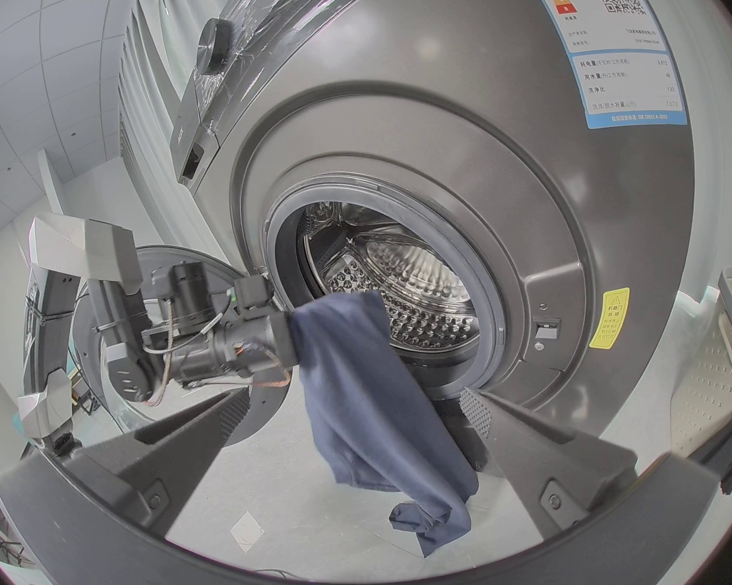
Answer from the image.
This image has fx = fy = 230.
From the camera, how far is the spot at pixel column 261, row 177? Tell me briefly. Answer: About 221 mm.
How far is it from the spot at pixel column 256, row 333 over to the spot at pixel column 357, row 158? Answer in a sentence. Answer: The distance is about 171 mm.
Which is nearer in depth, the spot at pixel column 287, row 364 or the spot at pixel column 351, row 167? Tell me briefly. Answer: The spot at pixel column 351, row 167, it seems.
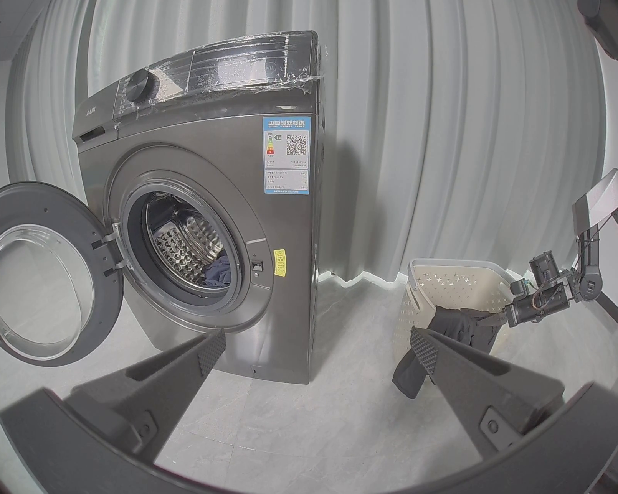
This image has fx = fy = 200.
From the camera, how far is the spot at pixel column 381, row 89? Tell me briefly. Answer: About 634 mm.
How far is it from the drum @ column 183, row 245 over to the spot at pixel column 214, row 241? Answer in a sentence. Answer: The distance is about 121 mm.
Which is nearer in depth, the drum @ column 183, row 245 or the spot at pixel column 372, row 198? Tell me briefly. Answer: The drum @ column 183, row 245, it seems.
